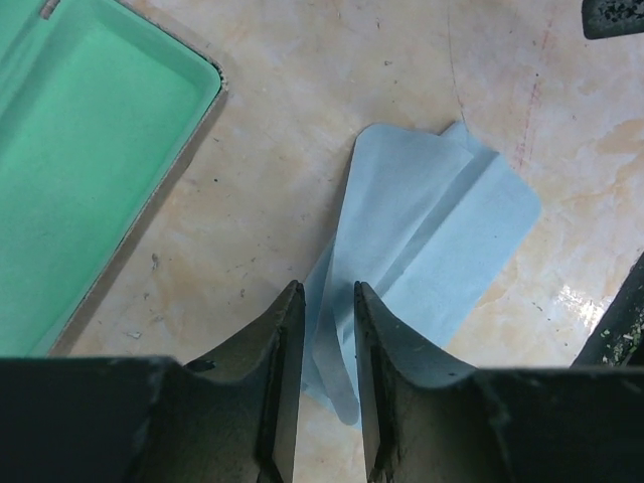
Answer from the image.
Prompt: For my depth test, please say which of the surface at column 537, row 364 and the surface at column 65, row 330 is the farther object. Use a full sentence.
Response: When the surface at column 537, row 364 and the surface at column 65, row 330 are compared by camera distance, the farther is the surface at column 537, row 364.

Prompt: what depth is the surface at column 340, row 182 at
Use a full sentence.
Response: The distance from the camera to the surface at column 340, row 182 is 0.171 m.

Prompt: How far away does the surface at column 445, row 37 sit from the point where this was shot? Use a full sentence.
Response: The z-distance from the camera to the surface at column 445, row 37 is 0.175 m.

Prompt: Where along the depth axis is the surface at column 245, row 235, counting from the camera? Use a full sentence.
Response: The surface at column 245, row 235 appears at a camera distance of 0.166 m.

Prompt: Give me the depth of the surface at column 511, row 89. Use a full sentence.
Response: Measured from the camera, the surface at column 511, row 89 is 0.180 m away.

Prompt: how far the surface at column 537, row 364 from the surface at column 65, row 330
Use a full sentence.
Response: As the crow flies, the surface at column 537, row 364 to the surface at column 65, row 330 is 0.209 m.

